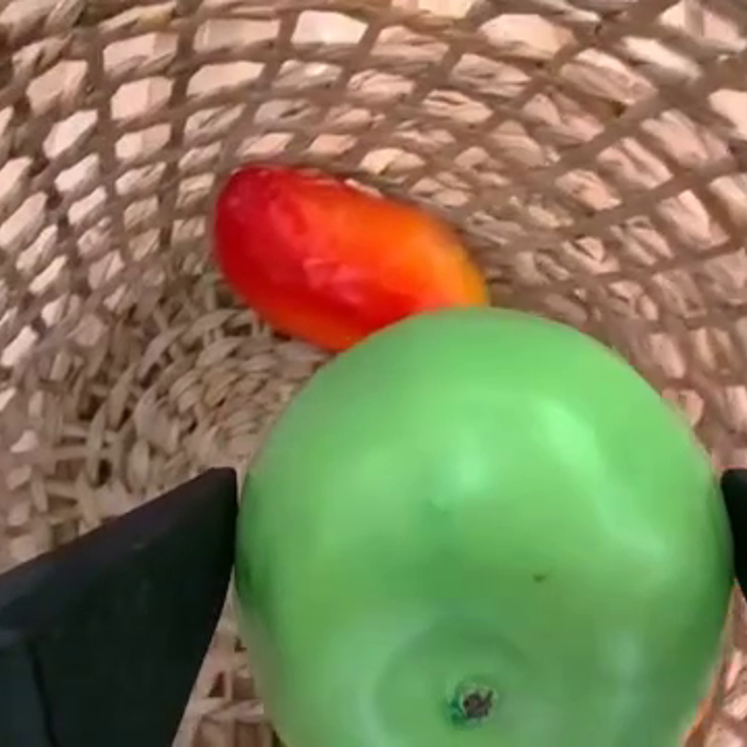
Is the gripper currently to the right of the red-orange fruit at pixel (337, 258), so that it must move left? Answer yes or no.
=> yes
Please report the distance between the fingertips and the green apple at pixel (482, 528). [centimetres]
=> 2.8 cm
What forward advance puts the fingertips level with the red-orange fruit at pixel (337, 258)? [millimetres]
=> 146 mm
